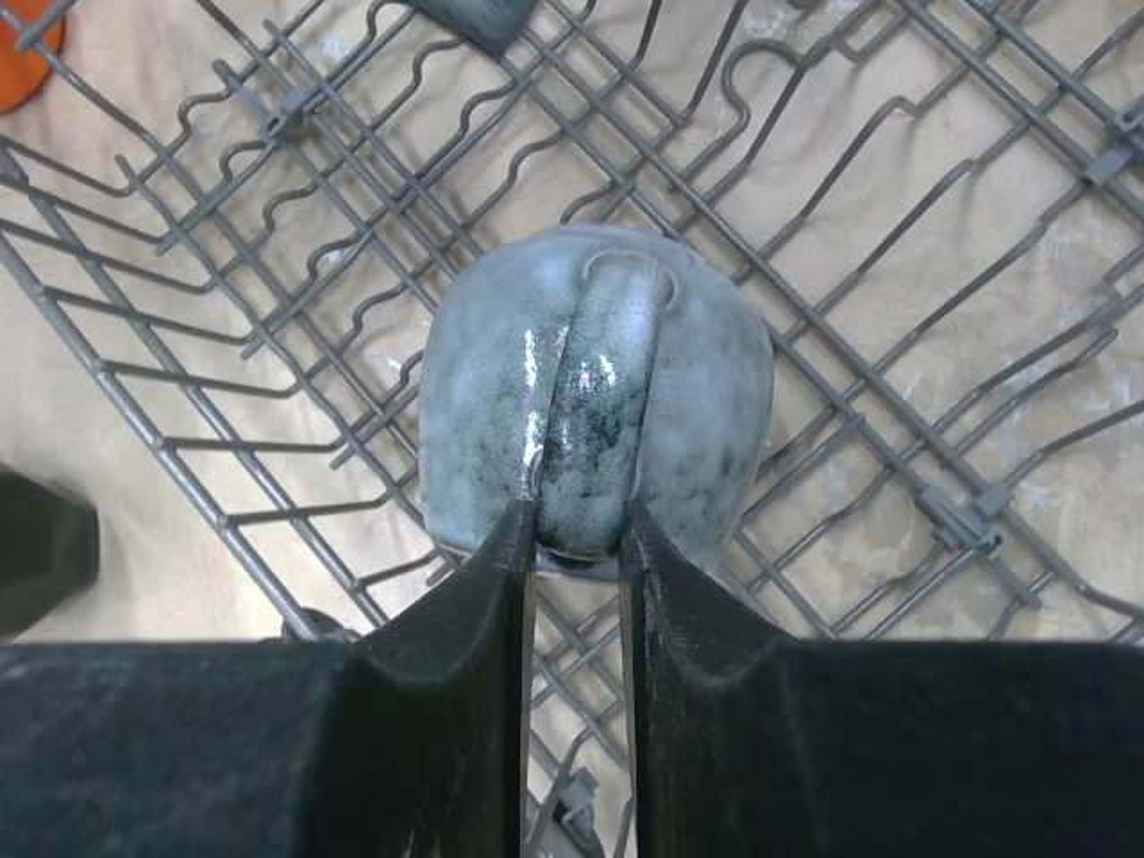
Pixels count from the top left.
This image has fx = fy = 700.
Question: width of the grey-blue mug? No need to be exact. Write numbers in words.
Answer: Eight centimetres

